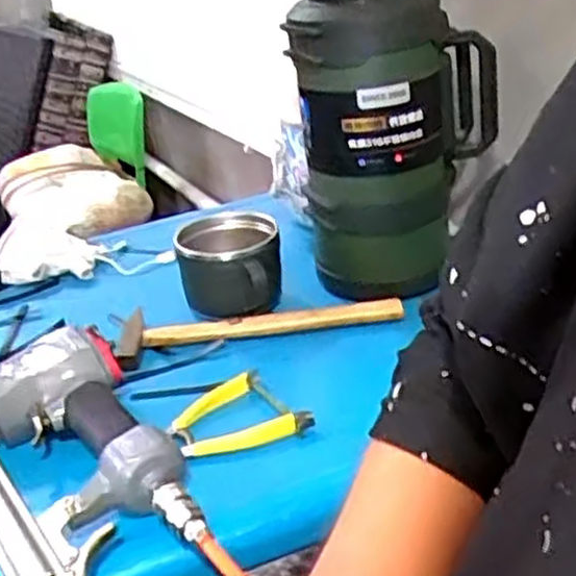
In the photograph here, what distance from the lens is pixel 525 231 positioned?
0.854ft

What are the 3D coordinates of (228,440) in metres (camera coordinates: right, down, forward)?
(-0.045, 0.115, 0.609)

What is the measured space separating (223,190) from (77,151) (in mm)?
495

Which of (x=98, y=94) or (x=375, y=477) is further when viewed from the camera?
(x=98, y=94)

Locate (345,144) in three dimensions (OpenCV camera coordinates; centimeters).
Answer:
(5.4, -13.5, 74.4)

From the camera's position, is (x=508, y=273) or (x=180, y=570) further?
(x=180, y=570)

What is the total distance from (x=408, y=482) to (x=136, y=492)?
26.4cm

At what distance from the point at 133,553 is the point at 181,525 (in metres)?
0.05

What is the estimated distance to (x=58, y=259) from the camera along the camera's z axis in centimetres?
94.7

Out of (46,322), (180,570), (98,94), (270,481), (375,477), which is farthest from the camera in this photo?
(98,94)

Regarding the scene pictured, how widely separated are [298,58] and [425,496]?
0.50 meters

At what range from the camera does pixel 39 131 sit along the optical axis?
228.1 cm

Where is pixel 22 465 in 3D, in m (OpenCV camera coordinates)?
(-0.209, 0.139, 0.629)

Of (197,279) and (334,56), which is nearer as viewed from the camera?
(334,56)

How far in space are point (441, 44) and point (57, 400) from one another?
0.48 metres

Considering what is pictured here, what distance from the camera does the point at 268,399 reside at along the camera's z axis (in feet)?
2.22

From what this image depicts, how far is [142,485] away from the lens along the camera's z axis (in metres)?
0.54

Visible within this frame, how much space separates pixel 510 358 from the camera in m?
0.28

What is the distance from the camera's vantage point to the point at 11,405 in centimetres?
63.3

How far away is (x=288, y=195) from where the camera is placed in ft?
3.18

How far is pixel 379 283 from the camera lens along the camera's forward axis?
2.653 feet

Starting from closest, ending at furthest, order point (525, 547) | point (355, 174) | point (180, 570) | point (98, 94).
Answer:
point (525, 547) → point (180, 570) → point (355, 174) → point (98, 94)

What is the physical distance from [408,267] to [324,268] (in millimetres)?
89
